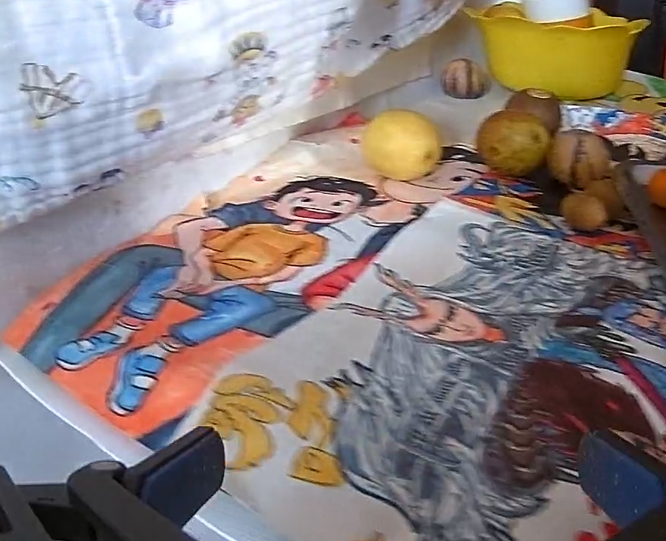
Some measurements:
point (301, 343) depth	25.0 cm
point (252, 416) depth (from camera)	19.9 cm
point (219, 280) distance to camera	31.0 cm
point (449, 222) depth	33.6 cm
distance from camera to point (415, 139)	39.1 cm
estimated 3D distance, point (415, 139) to point (219, 280)	17.8 cm
farthest of point (267, 90) and point (516, 352)	point (267, 90)
